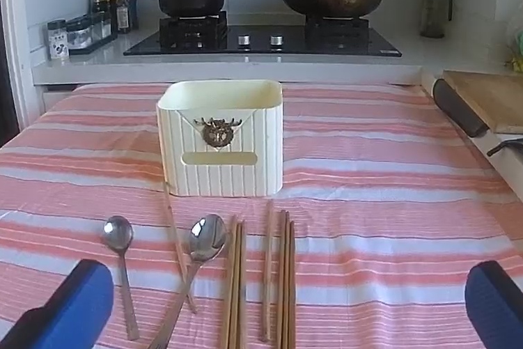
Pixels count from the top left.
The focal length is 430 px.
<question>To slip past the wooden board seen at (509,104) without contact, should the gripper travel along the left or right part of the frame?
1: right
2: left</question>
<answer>2: left</answer>
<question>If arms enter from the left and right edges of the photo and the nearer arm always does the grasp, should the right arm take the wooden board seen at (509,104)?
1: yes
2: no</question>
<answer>1: yes</answer>
